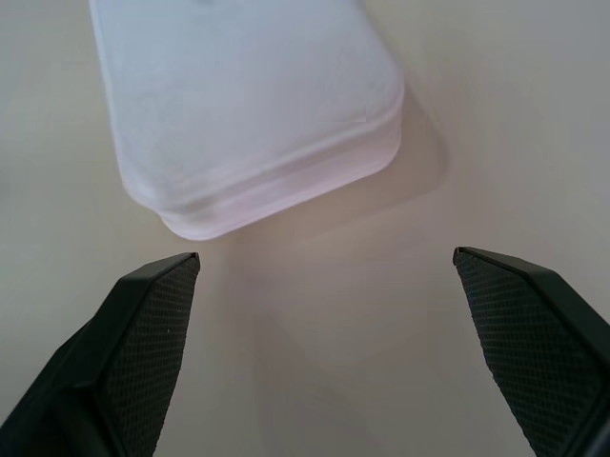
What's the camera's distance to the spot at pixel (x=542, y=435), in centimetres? 6.5 cm.
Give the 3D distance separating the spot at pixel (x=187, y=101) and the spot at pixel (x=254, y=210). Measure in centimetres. 3.8 cm.
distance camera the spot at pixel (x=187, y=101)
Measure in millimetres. 109 mm.
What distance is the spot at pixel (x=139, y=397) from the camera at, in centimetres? 6.5 cm.
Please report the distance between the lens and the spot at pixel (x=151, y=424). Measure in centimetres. 7.0 cm.
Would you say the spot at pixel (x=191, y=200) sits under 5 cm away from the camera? No.
